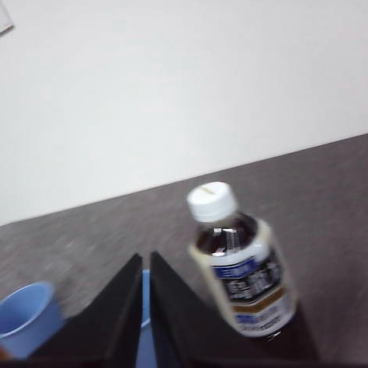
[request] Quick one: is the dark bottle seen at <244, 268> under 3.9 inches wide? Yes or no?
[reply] Yes.
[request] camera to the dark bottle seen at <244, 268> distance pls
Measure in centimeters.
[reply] 23.8 centimeters.
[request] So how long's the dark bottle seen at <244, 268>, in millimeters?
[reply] 124 millimeters.
